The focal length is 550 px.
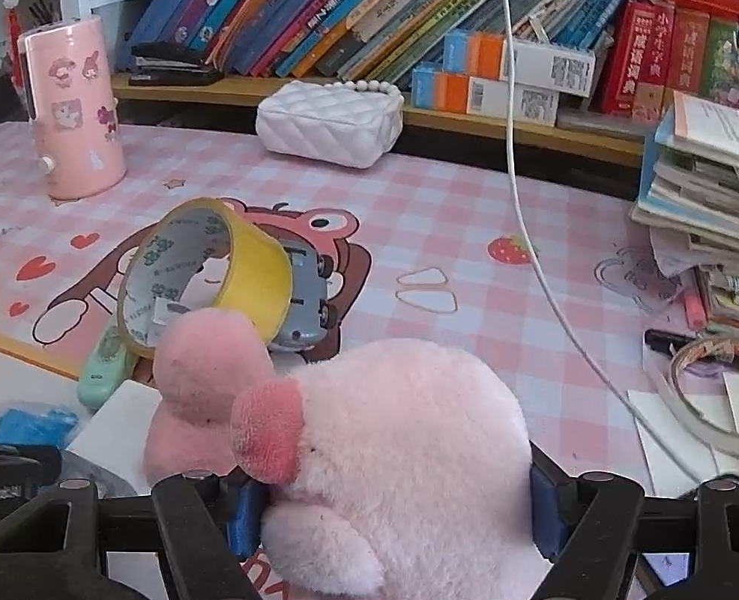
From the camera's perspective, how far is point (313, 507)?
10.5 centimetres

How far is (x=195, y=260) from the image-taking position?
0.314 m

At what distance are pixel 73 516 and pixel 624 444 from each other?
10.08 inches

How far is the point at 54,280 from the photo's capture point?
1.200 ft

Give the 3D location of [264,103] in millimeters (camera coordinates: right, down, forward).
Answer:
(-99, -184, 498)

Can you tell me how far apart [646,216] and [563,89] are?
22.0cm

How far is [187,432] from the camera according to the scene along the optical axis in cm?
19.6

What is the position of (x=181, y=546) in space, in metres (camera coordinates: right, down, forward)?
(-0.027, 0.034, 0.070)

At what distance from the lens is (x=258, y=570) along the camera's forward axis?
20.3cm

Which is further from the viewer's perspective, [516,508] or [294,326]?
[294,326]

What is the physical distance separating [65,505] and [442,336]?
0.861 ft

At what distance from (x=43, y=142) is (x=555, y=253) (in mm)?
452

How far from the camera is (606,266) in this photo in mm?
390

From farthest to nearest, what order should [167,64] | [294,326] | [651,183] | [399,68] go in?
1. [167,64]
2. [399,68]
3. [651,183]
4. [294,326]

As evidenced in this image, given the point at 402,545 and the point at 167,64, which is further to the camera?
the point at 167,64

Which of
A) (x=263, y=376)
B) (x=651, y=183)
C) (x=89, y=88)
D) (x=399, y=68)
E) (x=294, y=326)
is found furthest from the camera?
(x=399, y=68)

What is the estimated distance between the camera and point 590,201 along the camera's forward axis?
1.563 ft

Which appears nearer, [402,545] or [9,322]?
[402,545]

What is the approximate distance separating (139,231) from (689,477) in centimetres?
41.5

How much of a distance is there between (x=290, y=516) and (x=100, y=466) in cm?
14.9

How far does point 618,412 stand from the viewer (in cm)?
27.5

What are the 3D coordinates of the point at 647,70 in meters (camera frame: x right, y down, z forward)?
(0.288, -0.243, 0.499)

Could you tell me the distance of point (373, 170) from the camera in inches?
19.97
